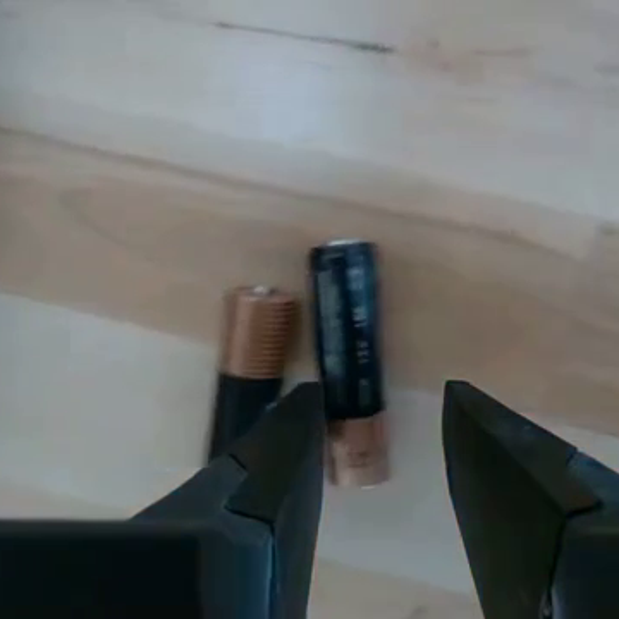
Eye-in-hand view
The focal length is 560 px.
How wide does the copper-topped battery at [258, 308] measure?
0.6 in
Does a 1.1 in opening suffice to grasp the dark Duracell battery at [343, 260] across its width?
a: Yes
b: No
a
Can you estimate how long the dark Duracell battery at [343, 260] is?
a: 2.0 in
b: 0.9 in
a
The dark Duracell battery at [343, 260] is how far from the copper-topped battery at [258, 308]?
0.7 in
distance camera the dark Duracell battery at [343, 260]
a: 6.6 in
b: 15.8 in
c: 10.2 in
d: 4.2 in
d
